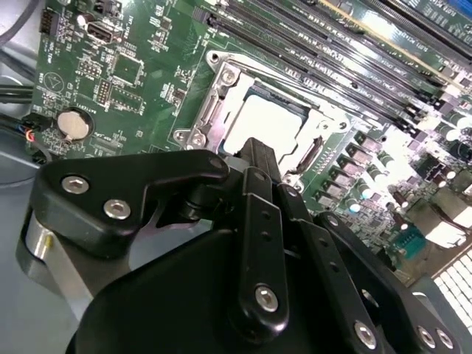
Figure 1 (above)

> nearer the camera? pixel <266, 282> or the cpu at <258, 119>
Pixel <266, 282> is the nearer one.
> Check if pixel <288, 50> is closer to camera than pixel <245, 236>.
No
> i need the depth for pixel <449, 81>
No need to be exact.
About 0.16m.
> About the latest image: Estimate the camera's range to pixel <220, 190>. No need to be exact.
Looks like 0.11m.
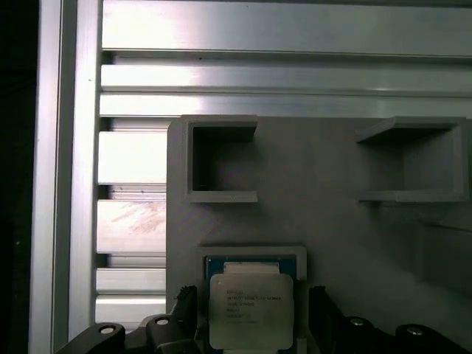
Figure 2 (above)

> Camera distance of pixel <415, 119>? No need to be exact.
It's about 0.13m away.
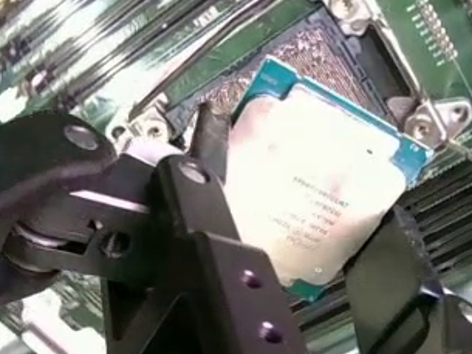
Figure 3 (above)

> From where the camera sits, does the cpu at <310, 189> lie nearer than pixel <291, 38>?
Yes
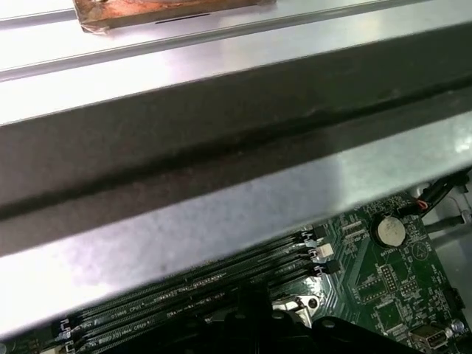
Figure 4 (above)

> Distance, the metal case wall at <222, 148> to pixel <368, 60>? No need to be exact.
Estimated: 0.02m.
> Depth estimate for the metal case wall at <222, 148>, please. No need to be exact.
Close to 0.03m.
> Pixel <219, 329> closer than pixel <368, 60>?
No
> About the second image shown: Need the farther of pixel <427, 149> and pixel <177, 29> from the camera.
Looks like pixel <177, 29>.
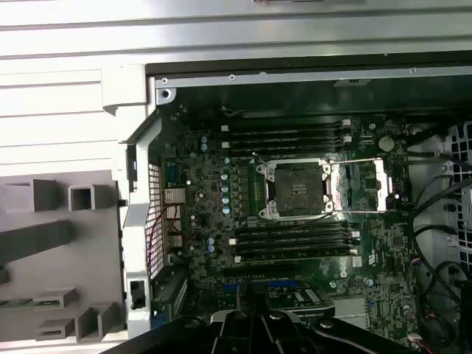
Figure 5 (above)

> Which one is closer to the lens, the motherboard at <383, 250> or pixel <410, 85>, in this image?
I'd say pixel <410, 85>.
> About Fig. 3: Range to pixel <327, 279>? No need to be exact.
Roughly 0.16m.
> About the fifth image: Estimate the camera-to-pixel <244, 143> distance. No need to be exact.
Roughly 0.36m.
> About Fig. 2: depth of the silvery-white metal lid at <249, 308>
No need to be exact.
The depth is 0.15m.
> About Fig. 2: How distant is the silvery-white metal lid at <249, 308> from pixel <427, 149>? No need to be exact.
Around 0.12m, point to point.
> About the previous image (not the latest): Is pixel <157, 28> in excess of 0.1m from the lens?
Yes
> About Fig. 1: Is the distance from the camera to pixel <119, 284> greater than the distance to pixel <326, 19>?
No
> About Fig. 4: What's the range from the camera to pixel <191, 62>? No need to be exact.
Depth: 0.22m.
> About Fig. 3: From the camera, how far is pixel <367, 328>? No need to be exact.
It's about 0.14m away.
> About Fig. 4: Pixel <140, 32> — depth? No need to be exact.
Depth: 0.22m.
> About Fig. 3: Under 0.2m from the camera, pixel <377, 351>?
Yes
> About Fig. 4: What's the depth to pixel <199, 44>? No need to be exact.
I'd say 0.23m.
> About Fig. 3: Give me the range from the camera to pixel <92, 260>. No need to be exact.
0.11m.
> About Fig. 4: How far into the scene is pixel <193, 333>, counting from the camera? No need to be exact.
It's 0.09m away.
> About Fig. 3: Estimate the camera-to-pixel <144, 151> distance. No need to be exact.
Close to 0.13m.
